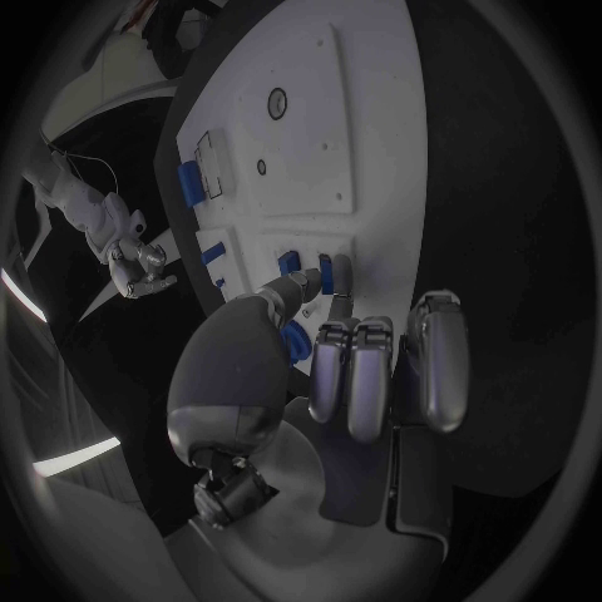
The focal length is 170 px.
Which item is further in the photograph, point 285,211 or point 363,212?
point 285,211

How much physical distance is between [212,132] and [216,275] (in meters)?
0.225

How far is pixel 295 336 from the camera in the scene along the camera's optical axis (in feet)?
0.780

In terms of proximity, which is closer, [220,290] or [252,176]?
[252,176]

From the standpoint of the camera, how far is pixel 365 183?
0.104 metres

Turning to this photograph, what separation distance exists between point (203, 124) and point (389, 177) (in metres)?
0.248

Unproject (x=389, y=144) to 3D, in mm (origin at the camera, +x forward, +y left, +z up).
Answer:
(82, -53, 78)

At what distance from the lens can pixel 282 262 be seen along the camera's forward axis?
0.159m

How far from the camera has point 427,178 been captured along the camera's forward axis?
0.078 metres

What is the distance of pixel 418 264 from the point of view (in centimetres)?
10.5

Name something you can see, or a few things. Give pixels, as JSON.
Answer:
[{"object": "small blue peg", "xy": [326, 274]}]

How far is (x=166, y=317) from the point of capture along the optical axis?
4.811 feet

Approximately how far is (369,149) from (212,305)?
55.8 cm

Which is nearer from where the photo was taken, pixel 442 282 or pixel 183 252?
pixel 442 282

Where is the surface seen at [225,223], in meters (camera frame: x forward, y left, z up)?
(0.243, 0.122, 0.097)

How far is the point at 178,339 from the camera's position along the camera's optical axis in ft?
5.192

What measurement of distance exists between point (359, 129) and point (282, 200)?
8.1 centimetres

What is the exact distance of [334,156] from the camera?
0.326 ft
